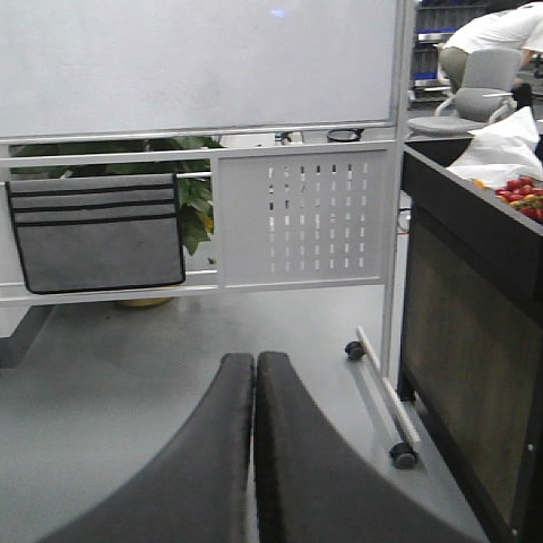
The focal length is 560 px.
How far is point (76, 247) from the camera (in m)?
1.38
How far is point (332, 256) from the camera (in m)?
1.38
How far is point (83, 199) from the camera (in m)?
1.33
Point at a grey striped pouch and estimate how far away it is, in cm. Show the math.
Position in the image: (89, 232)
Edge pixels: (15, 238), (178, 228)
Apparent size = √((178 - 15)² + (238 - 228)²) = 163 px
Real size ≈ 39.4 cm
Depth = focal length × real size / apparent size = 560 × 39.4 / 163 = 135.4 cm
